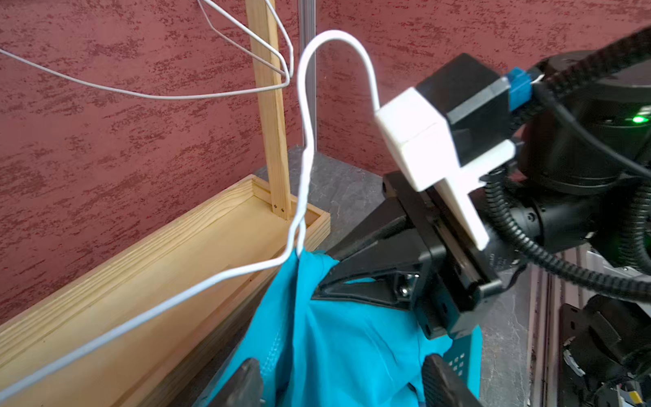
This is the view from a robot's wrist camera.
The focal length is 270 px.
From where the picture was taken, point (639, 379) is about 31.0cm away.
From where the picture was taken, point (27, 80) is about 38.0cm away.
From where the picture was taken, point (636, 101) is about 11.8cm away.
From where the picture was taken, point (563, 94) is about 11.3cm away.
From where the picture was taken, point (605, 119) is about 12.6cm away.
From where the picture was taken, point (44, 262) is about 46.1cm away.
